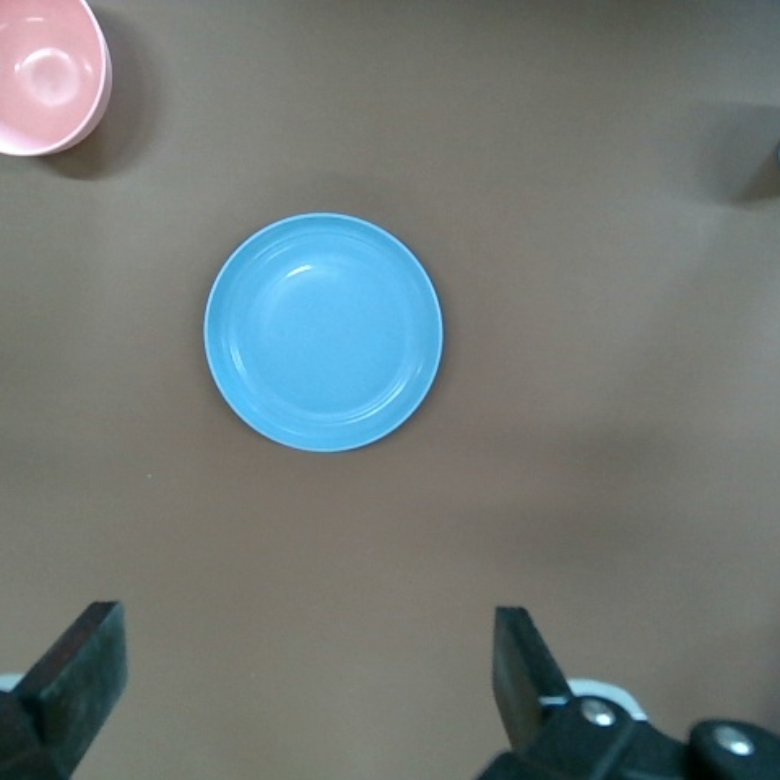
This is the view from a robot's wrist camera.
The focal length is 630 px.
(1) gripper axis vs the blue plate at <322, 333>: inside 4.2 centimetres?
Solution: no
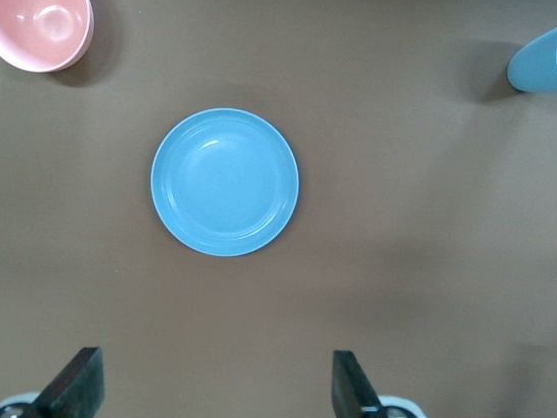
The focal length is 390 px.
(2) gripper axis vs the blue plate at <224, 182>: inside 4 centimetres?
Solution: no
